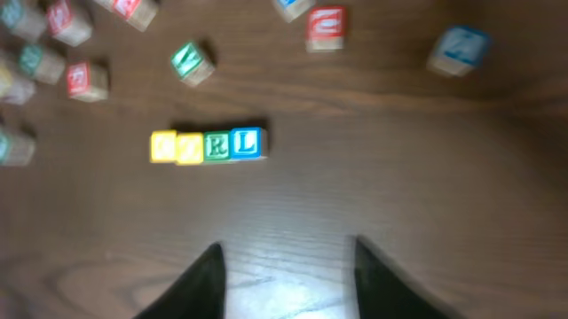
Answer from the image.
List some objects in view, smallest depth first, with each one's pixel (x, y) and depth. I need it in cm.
- blue letter block: [461, 50]; 25.2 cm
- blue letter block: [247, 143]; 28.7 cm
- green letter block: [216, 144]; 29.5 cm
- yellow letter block: [190, 149]; 30.1 cm
- green letter block: [188, 58]; 30.3 cm
- yellow letter block: [163, 143]; 30.7 cm
- green letter block: [31, 57]; 34.2 cm

